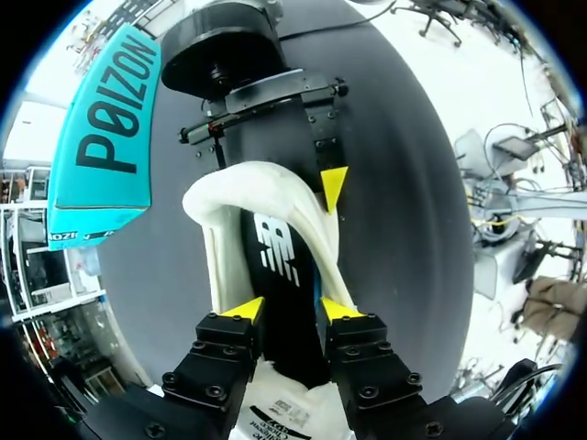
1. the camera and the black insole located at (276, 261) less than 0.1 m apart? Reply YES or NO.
NO.
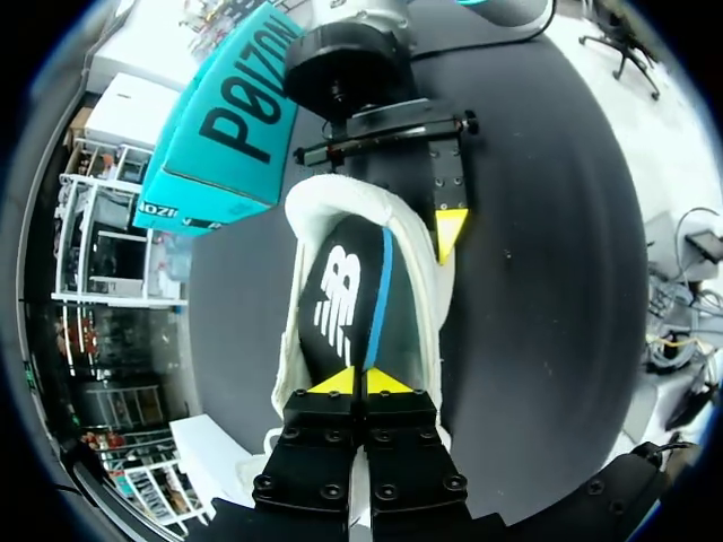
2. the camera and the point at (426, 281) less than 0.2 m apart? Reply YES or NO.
YES.
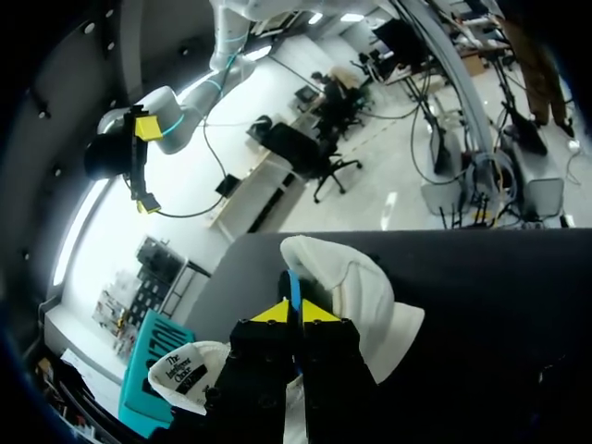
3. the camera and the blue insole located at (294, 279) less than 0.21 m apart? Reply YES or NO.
YES.
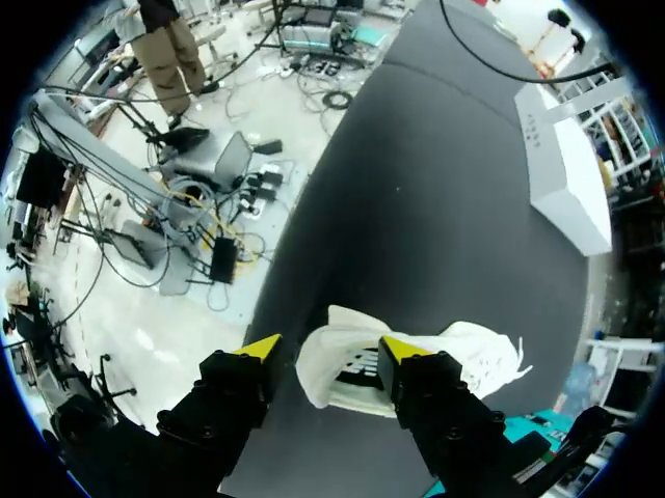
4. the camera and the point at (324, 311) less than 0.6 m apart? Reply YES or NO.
YES.
